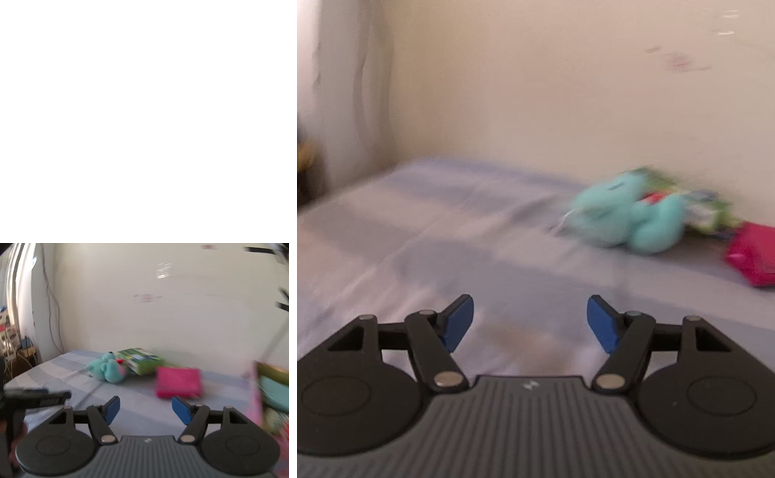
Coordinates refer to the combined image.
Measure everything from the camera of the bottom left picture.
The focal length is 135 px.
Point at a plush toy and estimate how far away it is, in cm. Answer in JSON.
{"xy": [108, 369], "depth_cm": 30.5}
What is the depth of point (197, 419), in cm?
7.5
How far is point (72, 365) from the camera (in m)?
0.435
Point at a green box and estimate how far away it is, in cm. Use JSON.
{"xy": [142, 360], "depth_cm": 32.1}
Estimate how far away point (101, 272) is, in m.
0.396
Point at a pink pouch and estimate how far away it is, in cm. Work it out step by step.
Location: (178, 385)
Edge pixels: (156, 383), (202, 383)
Apparent span = 202 − 156 = 46 px
Physical span ≈ 9.8 cm
Depth = focal length × physical span / apparent span = 135 × 9.8 / 46 = 28.8 cm
